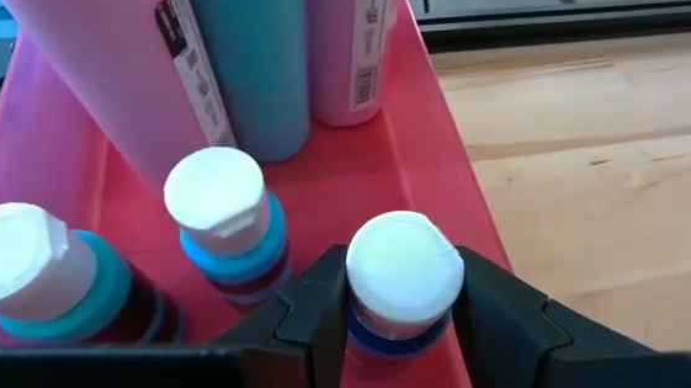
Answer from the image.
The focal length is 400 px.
### What's the z-distance of the spot at (646, 100) from the camera?
27.2 centimetres.

### I want the one farther from the camera, the spot at (533, 262) or the spot at (100, 299).
The spot at (533, 262).

### What is the distance between the camera and the spot at (396, 47)?
20.7 centimetres.

### Estimate depth: the spot at (469, 306).
8.1 centimetres.

### Could you estimate how far the spot at (468, 110) is from the camera?
25.9 centimetres.

### Compute the depth of the spot at (644, 222) in camera coordinates.
22.3 centimetres.

